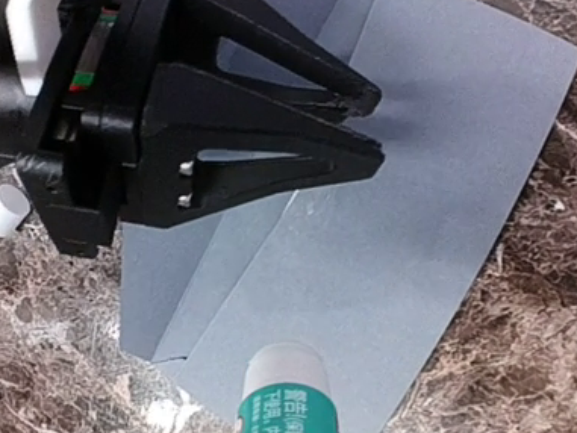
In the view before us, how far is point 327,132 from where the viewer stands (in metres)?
0.153

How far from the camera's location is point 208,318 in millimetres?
235

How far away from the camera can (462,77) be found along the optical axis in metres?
0.203

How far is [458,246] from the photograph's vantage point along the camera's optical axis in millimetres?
199

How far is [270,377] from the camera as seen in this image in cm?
10.7

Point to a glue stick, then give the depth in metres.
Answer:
[288, 408], 0.097 metres

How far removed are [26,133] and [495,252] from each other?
0.561ft

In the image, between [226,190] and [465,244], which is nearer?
[226,190]

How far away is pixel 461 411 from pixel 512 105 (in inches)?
4.97

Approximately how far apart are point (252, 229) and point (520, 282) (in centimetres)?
11.7

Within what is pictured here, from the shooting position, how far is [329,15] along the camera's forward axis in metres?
0.225

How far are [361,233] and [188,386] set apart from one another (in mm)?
110

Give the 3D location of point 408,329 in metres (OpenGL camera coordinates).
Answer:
(0.048, -0.045, -0.202)

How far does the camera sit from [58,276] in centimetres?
27.5

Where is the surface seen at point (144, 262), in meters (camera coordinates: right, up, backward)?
(-0.066, -0.021, -0.231)

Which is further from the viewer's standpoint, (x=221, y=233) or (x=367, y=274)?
(x=221, y=233)

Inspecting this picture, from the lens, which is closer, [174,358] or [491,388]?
[491,388]

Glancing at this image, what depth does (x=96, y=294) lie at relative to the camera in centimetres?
26.4
